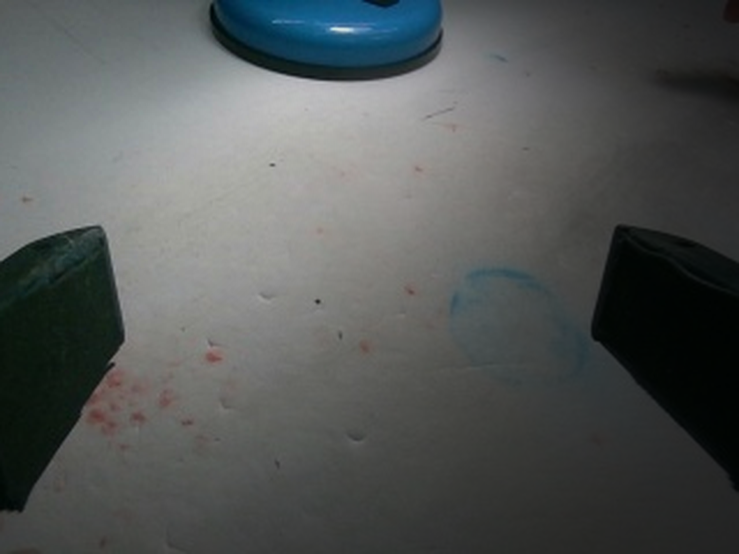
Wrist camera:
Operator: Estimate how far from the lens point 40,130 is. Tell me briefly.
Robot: The depth is 20.7 cm.
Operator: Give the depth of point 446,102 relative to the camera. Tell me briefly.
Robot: Estimated at 26.9 cm.
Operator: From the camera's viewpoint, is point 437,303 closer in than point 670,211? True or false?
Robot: True.
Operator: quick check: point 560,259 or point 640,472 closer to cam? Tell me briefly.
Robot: Point 640,472 is closer to the camera.
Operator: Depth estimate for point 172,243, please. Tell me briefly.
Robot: 17.4 cm from the camera.
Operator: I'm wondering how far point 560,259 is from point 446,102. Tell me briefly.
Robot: 11.6 cm or so.
